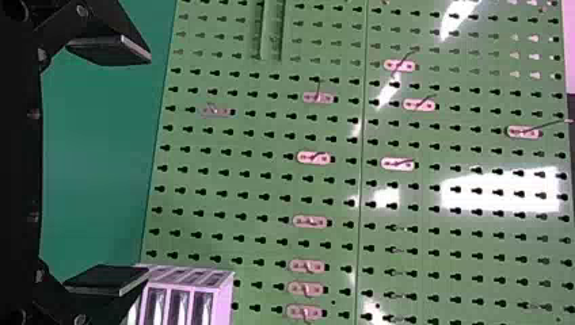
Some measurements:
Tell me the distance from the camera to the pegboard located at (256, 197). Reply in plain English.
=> About 68.9 cm.
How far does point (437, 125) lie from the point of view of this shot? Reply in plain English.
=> That's 71.6 cm.
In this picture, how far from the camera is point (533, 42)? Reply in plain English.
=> Its depth is about 74.0 cm.
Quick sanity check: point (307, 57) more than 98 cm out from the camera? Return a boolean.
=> false
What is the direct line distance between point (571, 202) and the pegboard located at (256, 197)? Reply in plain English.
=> I get 73.9 cm.
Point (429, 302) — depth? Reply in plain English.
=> Somewhere near 65.4 cm.
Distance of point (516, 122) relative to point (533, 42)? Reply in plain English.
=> About 22.2 cm.
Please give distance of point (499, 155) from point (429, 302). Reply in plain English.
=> Estimated: 38.8 cm.
